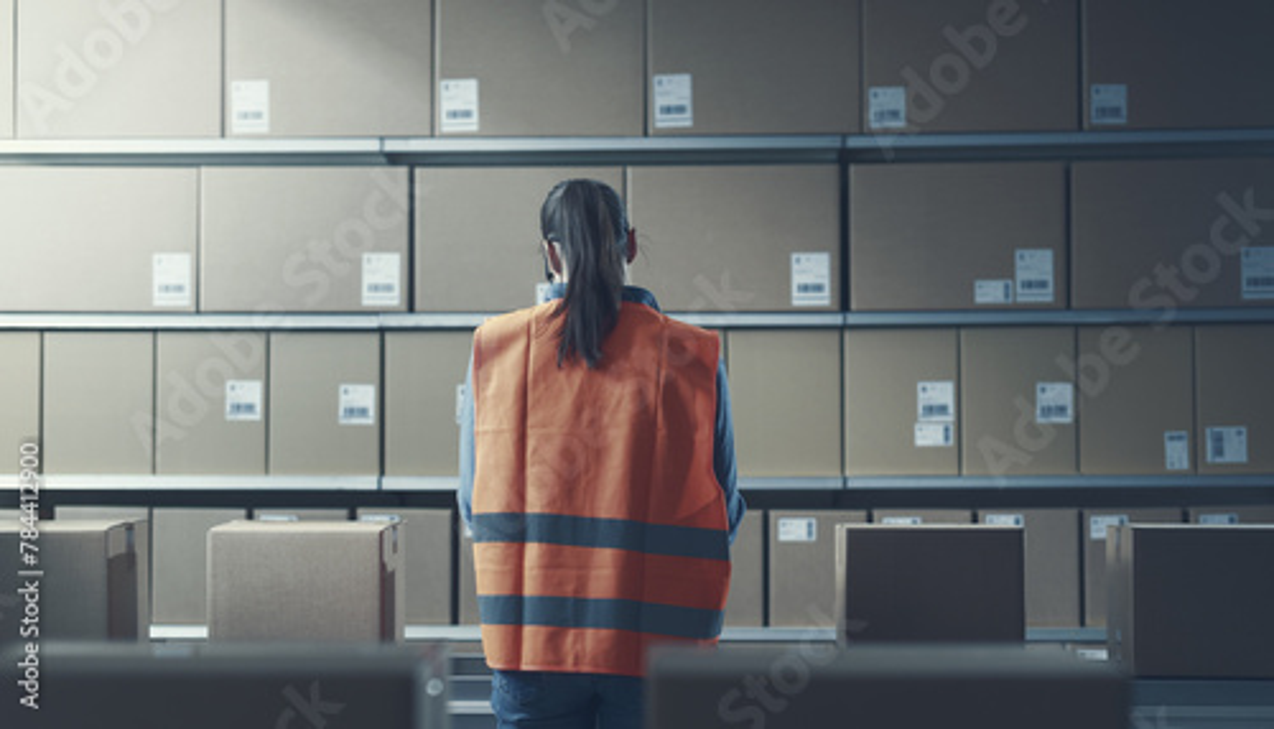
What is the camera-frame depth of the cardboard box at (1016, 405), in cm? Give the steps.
Edges: (1018, 328), (1018, 474)
Real span across the view ≈ 32.0 cm
Span in the image = 474 − 328 = 146 px
Focal length ≈ 1000 px
Depth = focal length × real span / span in the image = 1000 × 32.0 / 146 = 219.2 cm
